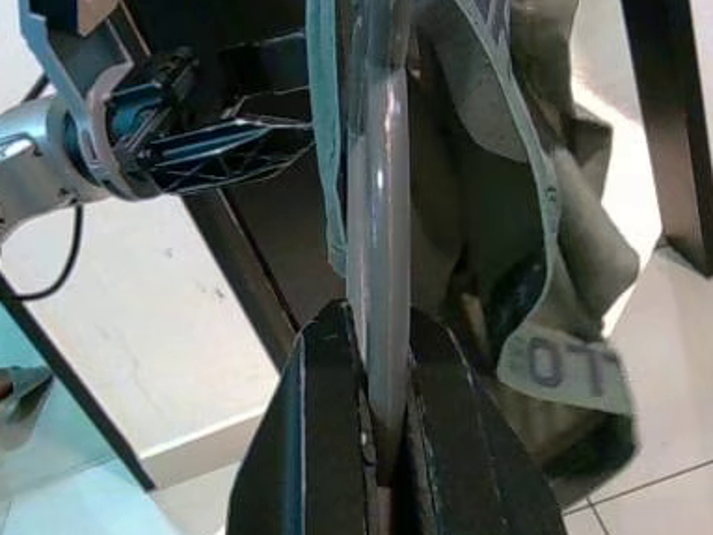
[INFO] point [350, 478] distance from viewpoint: 2.8 in
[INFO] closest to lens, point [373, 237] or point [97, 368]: Point [373, 237]
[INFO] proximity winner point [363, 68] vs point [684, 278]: Point [363, 68]
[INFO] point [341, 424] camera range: 2.9 in
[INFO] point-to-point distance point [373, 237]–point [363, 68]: 0.7 in
